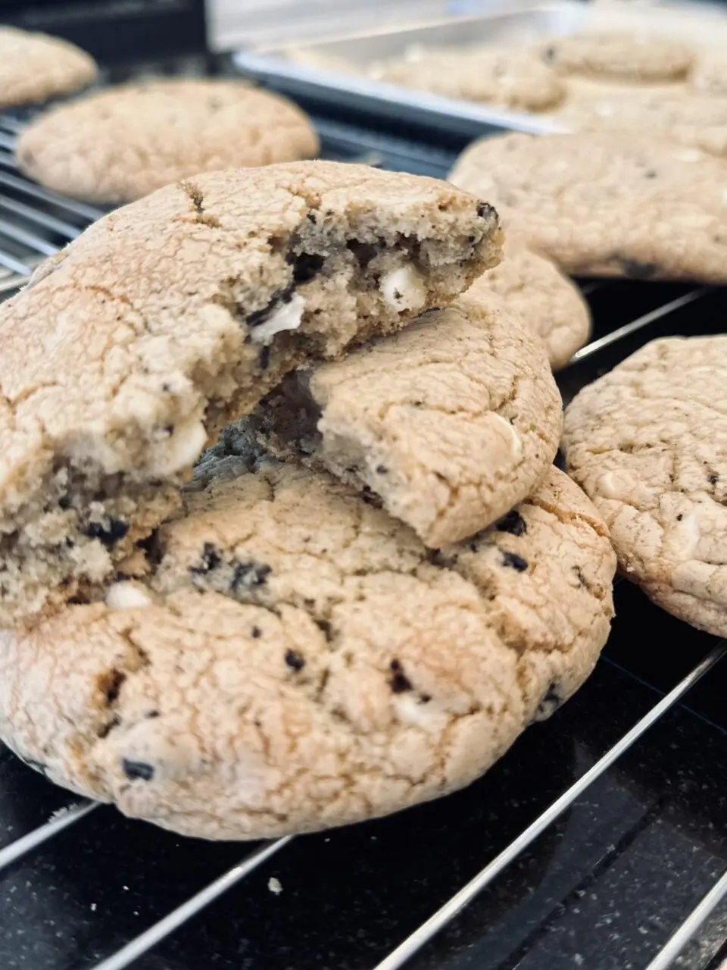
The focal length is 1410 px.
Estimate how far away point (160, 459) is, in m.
0.20
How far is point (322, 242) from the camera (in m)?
0.21
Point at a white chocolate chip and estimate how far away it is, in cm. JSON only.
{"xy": [180, 447], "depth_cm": 19.6}
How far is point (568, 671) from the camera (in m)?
0.20
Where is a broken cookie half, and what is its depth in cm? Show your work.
Pixel: (428, 417)
Edges: (253, 432), (558, 405)
Size in pixels = √((558 - 253)² + (432 - 405)²) = 306 px
Physical size ≈ 4.4 cm
Depth = focal length · physical size / size in pixels = 1410 · 4.4 / 306 = 20.3 cm
